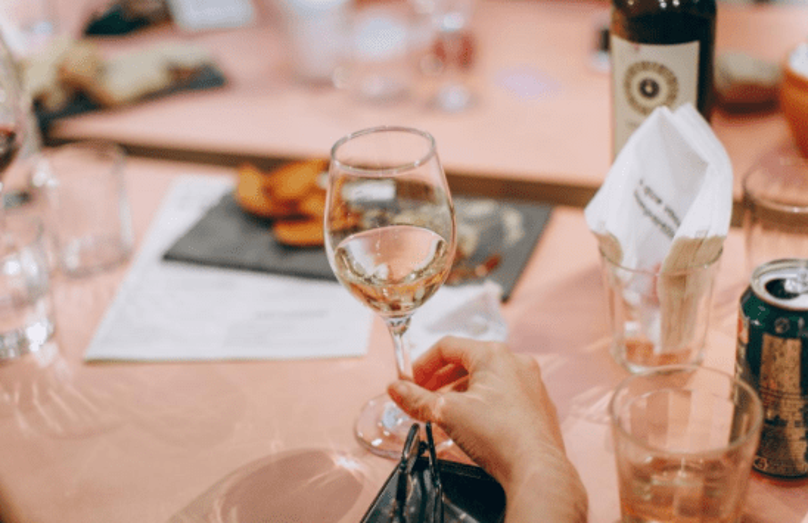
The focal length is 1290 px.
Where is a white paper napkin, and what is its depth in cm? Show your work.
Location: (665, 211)
Edges: (662, 344), (668, 111)
Apparent size = √((668 - 662)² + (344 - 111)²) = 233 px
True size ≈ 14.7 cm
Distance from the camera = focal length × true size / apparent size = 1290 × 14.7 / 233 = 81.4 cm
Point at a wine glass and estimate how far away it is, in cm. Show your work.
Location: (389, 245)
Edges: (389, 127), (389, 457)
Apparent size = 457 - 127 = 330 px
True size ≈ 19.9 cm
Distance from the camera = focal length × true size / apparent size = 1290 × 19.9 / 330 = 77.8 cm
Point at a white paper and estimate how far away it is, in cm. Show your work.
Location: (221, 302)
Edges: (121, 285), (369, 329)
Apparent size = √((369 - 121)² + (329 - 285)²) = 252 px
True size ≈ 18.6 cm
Distance from the camera = focal length × true size / apparent size = 1290 × 18.6 / 252 = 95.2 cm
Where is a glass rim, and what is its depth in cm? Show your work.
Location: (683, 370)
Edges: (609, 404), (763, 413)
Apparent size = √((763 - 609)² + (413 - 404)²) = 154 px
True size ≈ 8.1 cm
Distance from the camera = focal length × true size / apparent size = 1290 × 8.1 / 154 = 67.9 cm
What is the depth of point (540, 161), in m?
1.129
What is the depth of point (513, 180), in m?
1.117
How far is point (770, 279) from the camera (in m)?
0.723
